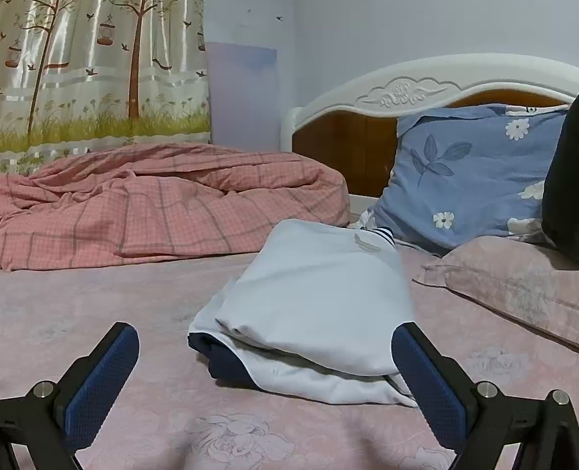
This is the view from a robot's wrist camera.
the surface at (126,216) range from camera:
63.3 centimetres.
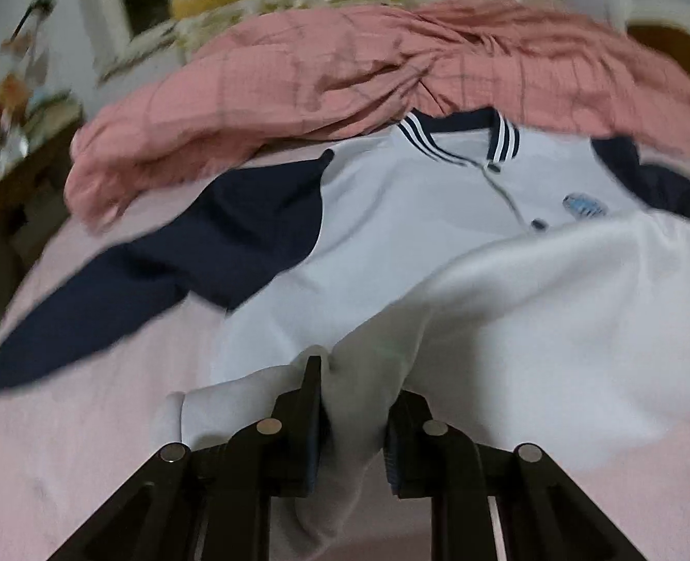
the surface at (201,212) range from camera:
33.0 centimetres.
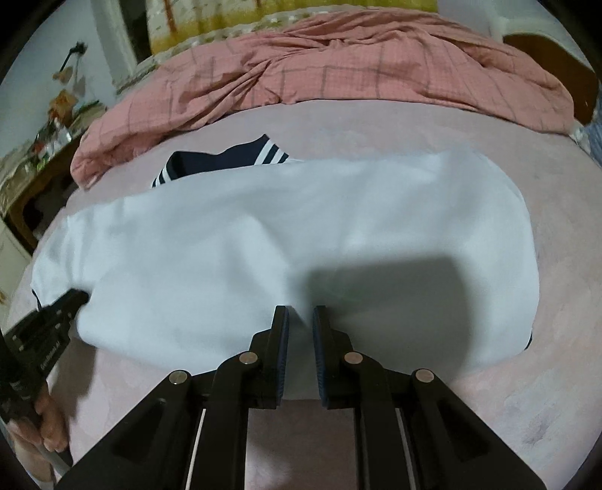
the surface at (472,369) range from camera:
9.1 centimetres.
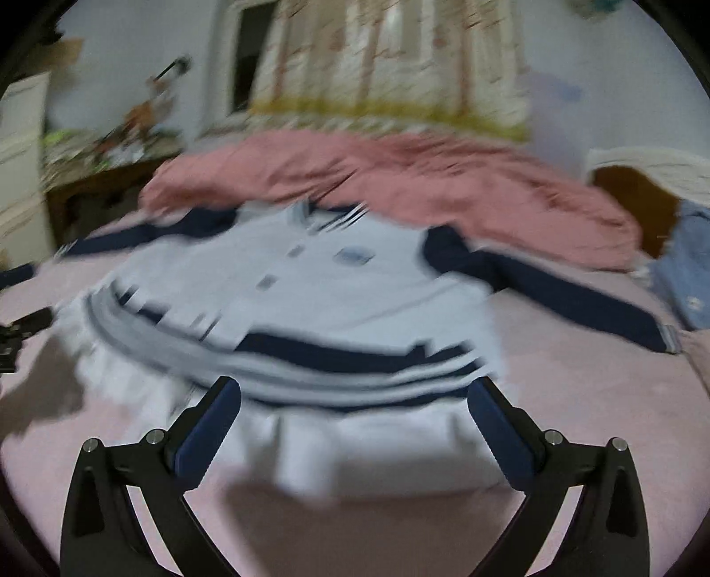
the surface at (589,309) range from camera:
32.0 centimetres.
